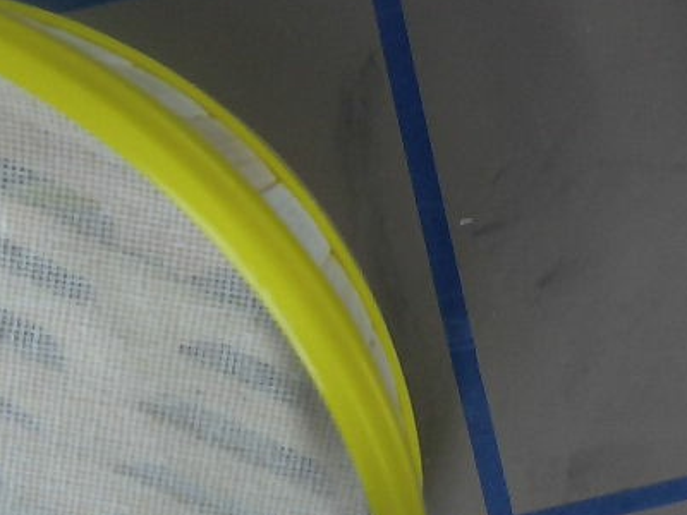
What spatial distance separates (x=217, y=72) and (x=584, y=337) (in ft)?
0.56

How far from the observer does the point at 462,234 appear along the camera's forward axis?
0.30 metres

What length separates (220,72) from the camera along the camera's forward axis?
294 mm

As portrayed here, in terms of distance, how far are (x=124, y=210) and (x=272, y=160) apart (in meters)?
0.04

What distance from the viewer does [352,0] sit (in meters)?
0.29

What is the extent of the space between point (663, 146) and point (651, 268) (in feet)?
0.15

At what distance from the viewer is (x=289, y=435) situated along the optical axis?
0.537 feet

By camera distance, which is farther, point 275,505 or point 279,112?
point 279,112

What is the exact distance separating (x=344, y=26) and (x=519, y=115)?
2.86 inches

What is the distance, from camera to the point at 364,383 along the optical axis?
0.396 ft

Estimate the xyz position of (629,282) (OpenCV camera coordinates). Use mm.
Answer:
(110, 10, 303)

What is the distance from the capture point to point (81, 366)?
0.546 feet

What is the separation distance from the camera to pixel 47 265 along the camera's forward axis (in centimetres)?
16.1

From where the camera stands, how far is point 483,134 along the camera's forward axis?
0.30 metres

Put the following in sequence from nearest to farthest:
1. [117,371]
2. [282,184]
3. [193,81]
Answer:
[282,184], [117,371], [193,81]

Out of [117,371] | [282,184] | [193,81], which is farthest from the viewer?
[193,81]

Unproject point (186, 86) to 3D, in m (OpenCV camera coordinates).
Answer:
(-0.030, -0.032, 0.152)

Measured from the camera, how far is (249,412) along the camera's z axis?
0.536ft

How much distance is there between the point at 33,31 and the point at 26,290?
0.204ft

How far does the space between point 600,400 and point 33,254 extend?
226 millimetres

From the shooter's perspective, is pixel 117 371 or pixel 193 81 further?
pixel 193 81

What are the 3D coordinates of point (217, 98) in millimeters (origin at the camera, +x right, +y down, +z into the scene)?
(-47, -59, 295)

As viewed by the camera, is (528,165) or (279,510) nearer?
(279,510)
